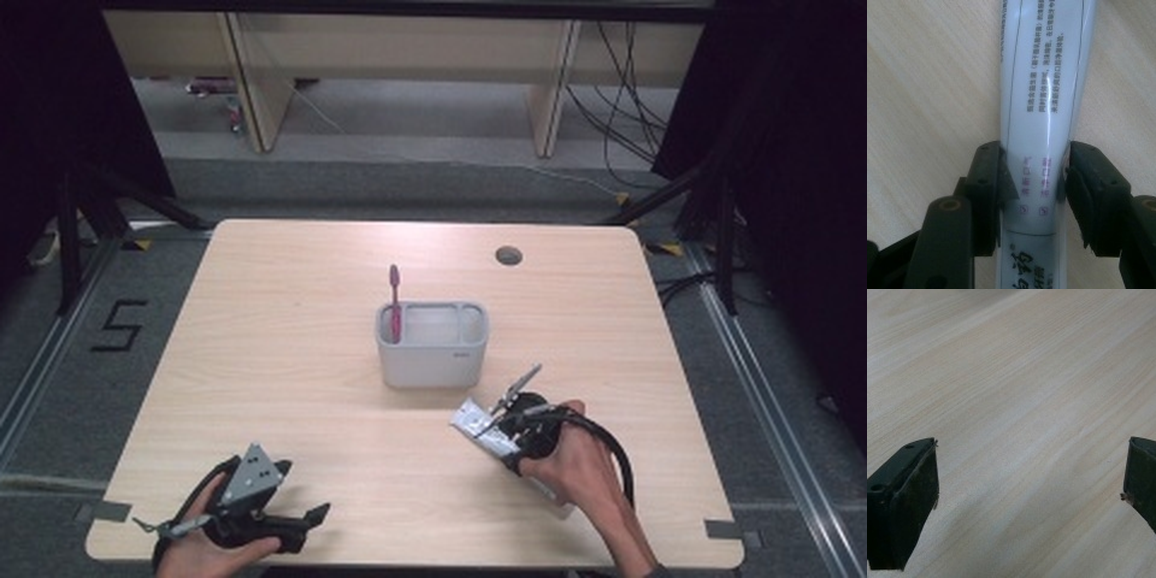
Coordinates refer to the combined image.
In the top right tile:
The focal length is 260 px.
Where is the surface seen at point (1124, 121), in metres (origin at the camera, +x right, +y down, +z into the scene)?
(0.054, -0.011, 0.125)

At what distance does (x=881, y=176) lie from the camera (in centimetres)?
12.4

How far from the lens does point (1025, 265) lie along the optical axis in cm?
8.3

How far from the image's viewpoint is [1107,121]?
0.125 metres

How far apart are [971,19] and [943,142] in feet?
0.194

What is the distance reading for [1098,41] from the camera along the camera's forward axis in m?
0.124

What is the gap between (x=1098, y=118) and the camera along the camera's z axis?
0.125m

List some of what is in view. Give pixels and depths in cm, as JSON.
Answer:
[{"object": "white toothpaste tube", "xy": [1045, 90], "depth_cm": 7.9}]

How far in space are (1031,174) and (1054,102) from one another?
2.3 centimetres

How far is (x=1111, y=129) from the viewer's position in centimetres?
12.5

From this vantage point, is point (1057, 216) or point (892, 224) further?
point (892, 224)

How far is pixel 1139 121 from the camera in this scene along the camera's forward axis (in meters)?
0.125

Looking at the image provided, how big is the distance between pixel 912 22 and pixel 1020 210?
100mm

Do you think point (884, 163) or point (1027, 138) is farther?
point (884, 163)

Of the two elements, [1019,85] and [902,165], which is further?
[902,165]

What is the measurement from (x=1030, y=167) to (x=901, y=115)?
0.075 m

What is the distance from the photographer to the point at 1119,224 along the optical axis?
0.226ft

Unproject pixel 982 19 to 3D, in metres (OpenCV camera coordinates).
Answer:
(-0.013, -0.058, 0.122)
